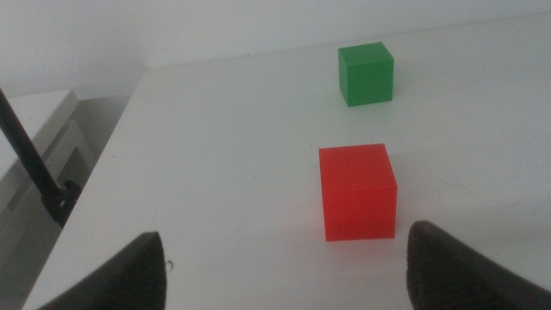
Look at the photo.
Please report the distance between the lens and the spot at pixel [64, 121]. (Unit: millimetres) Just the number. 548
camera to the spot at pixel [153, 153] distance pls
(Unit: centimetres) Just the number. 42.8
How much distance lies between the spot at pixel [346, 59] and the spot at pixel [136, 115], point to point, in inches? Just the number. 10.6
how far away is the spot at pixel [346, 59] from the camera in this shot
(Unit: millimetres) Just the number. 435
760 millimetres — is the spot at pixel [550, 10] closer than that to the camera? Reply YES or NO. YES
